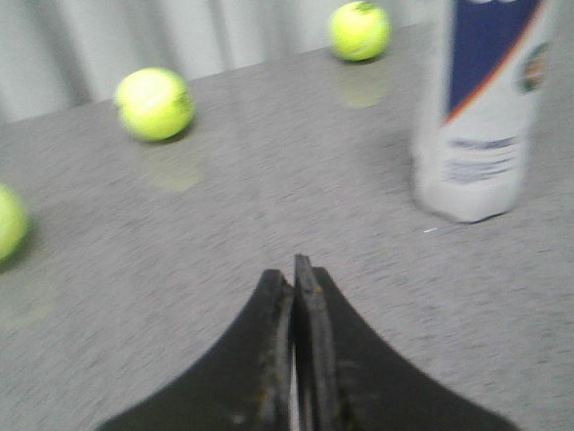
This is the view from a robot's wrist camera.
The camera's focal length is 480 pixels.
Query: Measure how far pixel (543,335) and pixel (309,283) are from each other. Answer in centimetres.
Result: The real-world distance between pixel (543,335) and pixel (309,283) is approximately 21.6 centimetres.
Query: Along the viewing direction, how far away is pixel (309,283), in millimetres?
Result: From the lens, pixel (309,283) is about 109 millimetres away.
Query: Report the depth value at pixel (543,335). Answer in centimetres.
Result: Pixel (543,335) appears at a camera distance of 26.9 centimetres.
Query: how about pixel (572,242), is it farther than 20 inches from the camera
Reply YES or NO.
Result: NO.
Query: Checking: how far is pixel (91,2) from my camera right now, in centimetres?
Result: Measured from the camera, pixel (91,2) is 49.6 centimetres away.
